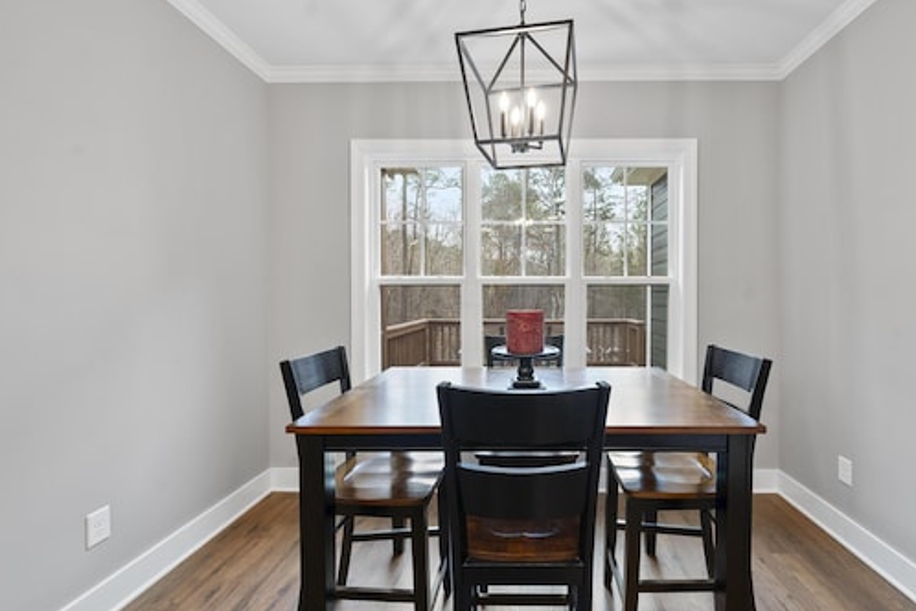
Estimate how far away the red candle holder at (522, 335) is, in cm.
209.6
